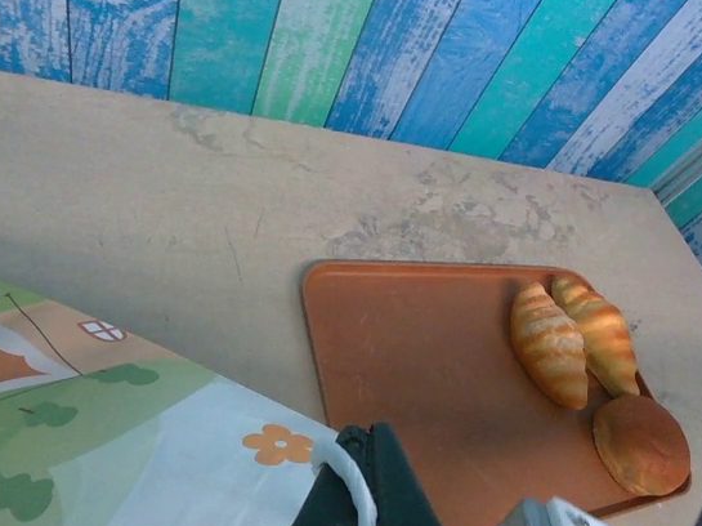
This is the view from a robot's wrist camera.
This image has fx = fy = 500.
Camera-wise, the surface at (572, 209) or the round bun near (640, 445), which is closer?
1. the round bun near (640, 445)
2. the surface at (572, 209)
1. the round bun near (640, 445)
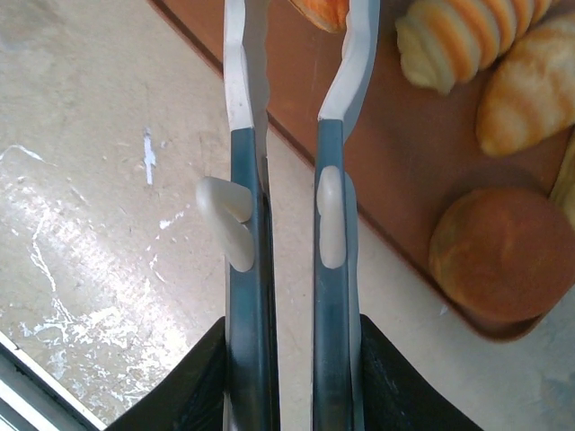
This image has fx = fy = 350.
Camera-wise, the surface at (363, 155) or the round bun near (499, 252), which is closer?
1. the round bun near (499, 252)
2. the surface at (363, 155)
1. the round bun near (499, 252)
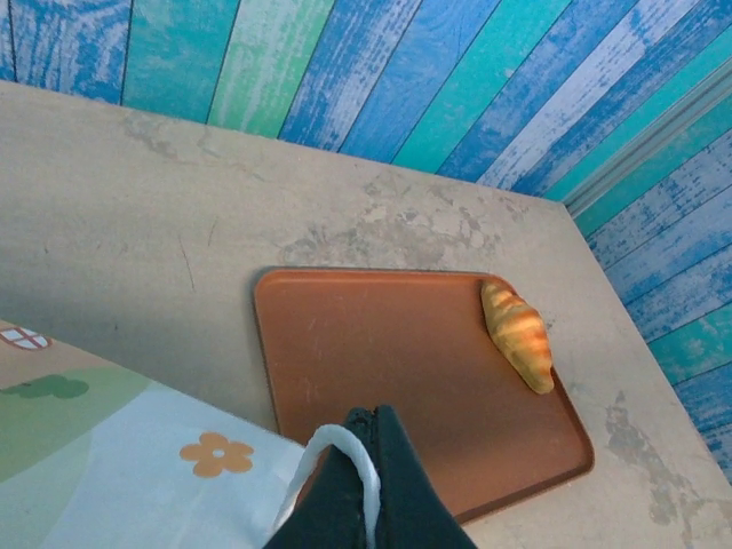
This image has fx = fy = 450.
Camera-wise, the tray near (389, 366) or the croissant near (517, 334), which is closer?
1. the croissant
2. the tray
2. the tray
